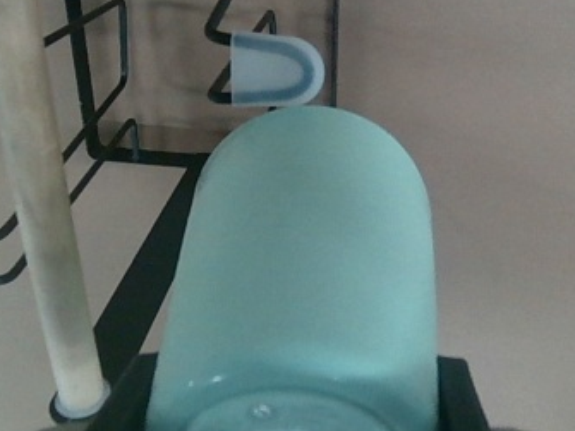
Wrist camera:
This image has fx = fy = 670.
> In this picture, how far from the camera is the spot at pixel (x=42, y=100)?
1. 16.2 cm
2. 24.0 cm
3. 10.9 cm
1
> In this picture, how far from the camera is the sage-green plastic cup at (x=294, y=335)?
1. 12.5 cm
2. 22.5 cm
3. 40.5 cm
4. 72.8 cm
1
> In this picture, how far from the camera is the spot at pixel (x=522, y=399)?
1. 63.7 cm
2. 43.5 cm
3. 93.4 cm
2
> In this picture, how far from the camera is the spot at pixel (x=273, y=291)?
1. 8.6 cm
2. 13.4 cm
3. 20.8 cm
2
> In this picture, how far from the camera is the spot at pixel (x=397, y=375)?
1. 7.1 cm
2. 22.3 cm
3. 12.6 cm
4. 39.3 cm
3
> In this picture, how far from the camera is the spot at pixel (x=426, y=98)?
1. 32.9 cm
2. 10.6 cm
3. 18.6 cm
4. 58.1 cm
1
